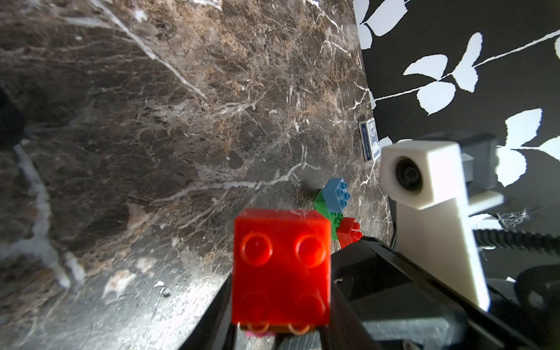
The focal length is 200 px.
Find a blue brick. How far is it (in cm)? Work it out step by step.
Position in the image: (335, 191)
Endpoints: (331, 178), (341, 212)
Apparent span = √((341 − 331)² + (212 − 178)²) = 35 px
Real span ≈ 4.5 cm
Distance from the camera = focal length × real span ÷ apparent span = 200 × 4.5 ÷ 35 = 25.7 cm
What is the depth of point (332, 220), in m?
0.28
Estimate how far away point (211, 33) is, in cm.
17.6
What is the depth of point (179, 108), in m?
0.15
